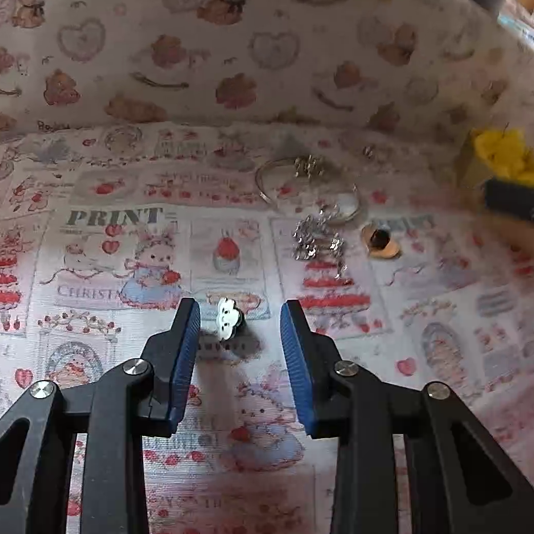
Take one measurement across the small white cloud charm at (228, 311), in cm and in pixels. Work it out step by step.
Actual size ≈ 1.8 cm
Opposite edges: (227, 297), (232, 337)
Apparent size = √((232 − 227)² + (337 − 297)²) = 40 px
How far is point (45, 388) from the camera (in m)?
0.060
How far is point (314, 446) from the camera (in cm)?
9.8
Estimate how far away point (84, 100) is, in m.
0.202
